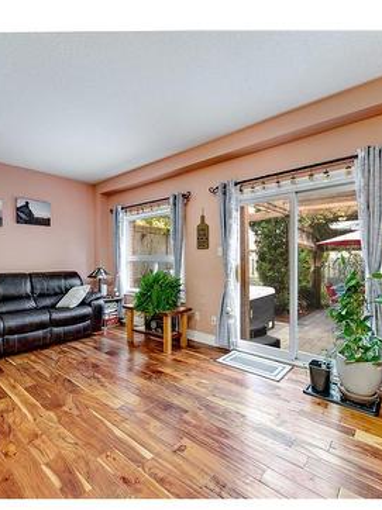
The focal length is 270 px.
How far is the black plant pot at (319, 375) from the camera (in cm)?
228.5
